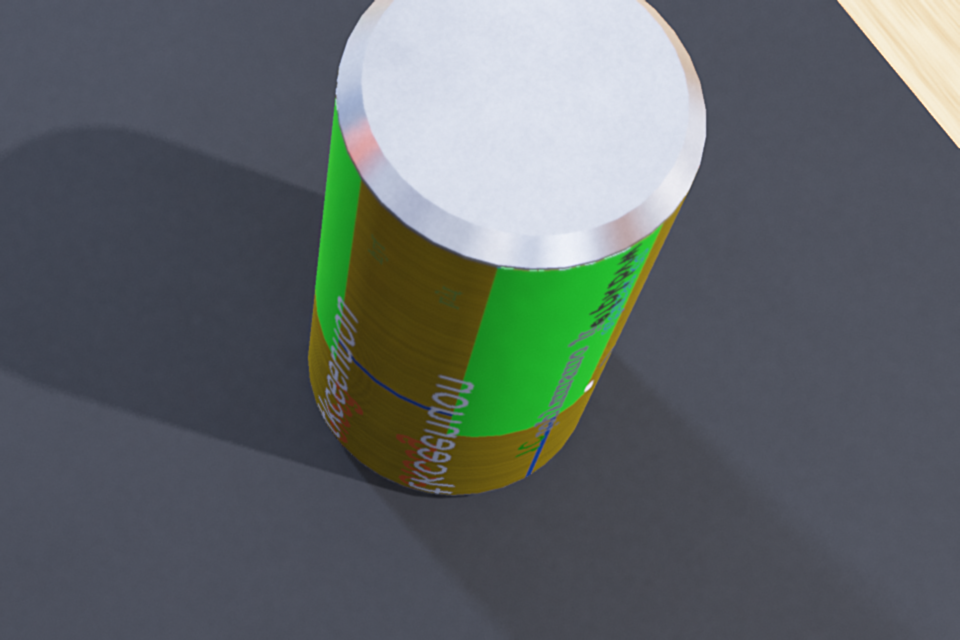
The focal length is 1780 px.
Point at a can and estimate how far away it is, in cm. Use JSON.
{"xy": [491, 225], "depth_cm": 29.9}
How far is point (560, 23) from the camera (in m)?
0.32
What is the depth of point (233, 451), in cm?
40.5
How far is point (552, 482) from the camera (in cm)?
41.2
